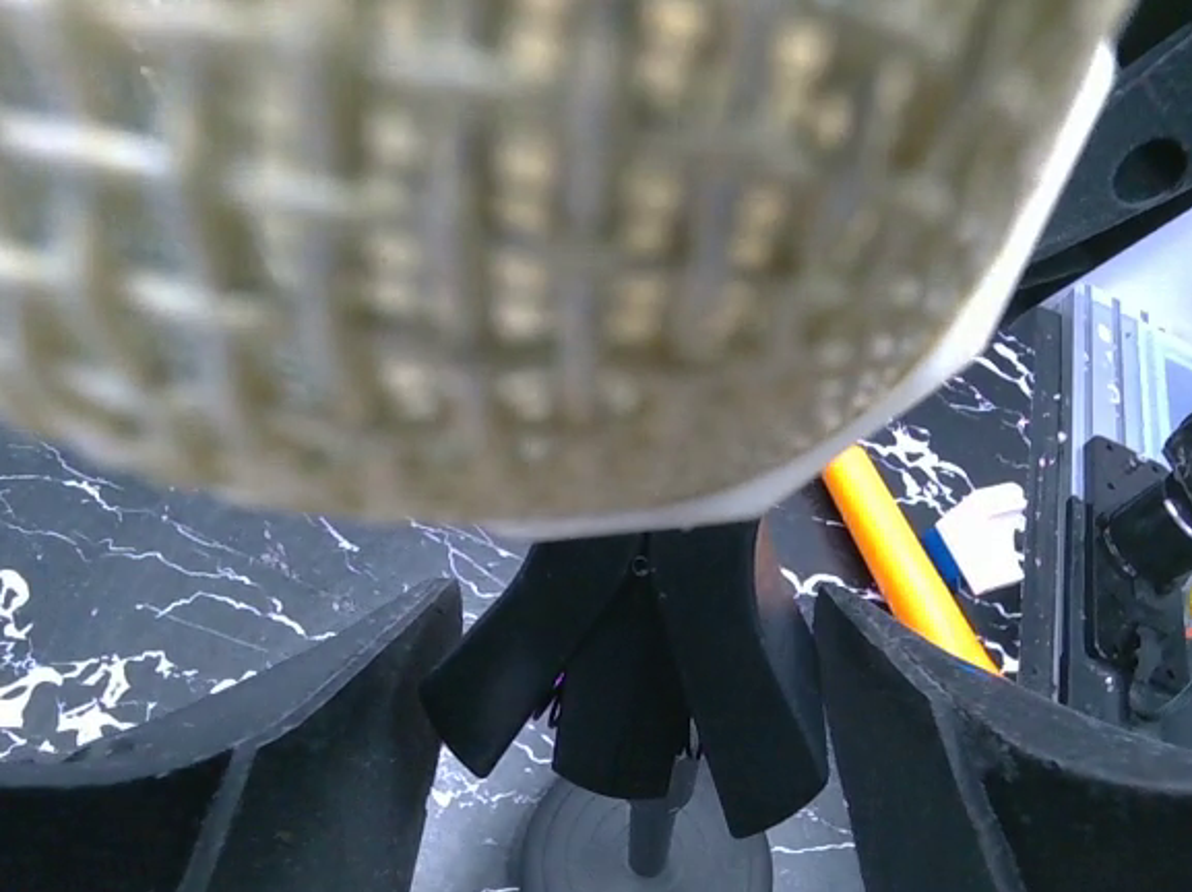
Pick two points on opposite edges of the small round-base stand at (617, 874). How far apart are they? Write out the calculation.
Physical size ≈ 11.3 cm
Opposite edges: (521, 874), (771, 874)
Size in pixels = 771 - 521 = 250 px
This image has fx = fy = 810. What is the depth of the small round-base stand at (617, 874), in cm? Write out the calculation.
Depth = focal length × physical size / size in pixels = 810 × 11.3 / 250 = 36.6 cm
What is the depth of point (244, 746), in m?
0.074
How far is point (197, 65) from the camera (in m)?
0.036
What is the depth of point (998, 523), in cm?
45.8
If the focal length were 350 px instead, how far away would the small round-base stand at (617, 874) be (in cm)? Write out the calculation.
Depth = focal length × physical size / size in pixels = 350 × 11.3 / 250 = 15.8 cm
